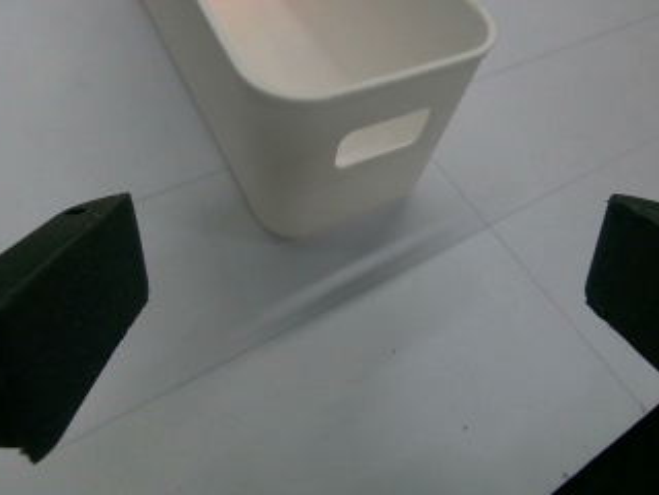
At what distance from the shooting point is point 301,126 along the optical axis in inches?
5.62

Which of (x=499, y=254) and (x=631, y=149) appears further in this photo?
(x=631, y=149)

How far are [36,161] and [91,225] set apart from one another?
0.191 meters

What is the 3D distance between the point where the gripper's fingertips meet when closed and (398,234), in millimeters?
119

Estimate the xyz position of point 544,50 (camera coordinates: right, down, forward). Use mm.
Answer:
(153, -140, 314)

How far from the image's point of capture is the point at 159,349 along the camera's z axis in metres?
0.184

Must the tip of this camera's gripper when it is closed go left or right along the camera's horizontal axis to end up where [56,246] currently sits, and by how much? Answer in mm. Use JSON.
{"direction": "left", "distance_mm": 47}

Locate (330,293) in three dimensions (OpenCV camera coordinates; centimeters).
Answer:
(0.1, 2.1, 20.4)

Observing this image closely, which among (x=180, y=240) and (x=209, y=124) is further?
(x=209, y=124)

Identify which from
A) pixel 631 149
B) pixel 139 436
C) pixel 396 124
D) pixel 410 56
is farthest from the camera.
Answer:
pixel 631 149

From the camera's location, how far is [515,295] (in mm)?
212

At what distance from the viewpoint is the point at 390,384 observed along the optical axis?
18.5cm

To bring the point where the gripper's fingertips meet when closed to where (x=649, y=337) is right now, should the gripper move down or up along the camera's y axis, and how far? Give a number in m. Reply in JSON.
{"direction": "down", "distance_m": 0.020}

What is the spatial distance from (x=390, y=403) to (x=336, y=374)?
0.081 feet

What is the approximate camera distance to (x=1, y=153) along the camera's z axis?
8.90 inches

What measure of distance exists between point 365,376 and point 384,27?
165mm

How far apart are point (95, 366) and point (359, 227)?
0.161 m

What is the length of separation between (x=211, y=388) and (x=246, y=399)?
0.048 ft

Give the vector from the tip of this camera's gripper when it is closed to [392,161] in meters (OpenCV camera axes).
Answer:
(0.020, -0.032, 0.082)

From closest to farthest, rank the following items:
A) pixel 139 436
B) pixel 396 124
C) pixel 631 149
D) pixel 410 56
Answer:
pixel 139 436 < pixel 410 56 < pixel 396 124 < pixel 631 149

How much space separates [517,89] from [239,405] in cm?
25.6

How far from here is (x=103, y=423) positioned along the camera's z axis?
168mm

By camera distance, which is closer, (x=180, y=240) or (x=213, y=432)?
(x=213, y=432)

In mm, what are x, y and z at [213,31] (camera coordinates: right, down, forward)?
(-38, -70, 145)

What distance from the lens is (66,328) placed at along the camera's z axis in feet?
0.220

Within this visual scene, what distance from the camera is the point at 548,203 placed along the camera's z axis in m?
0.243

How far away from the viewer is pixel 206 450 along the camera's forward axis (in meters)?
0.167
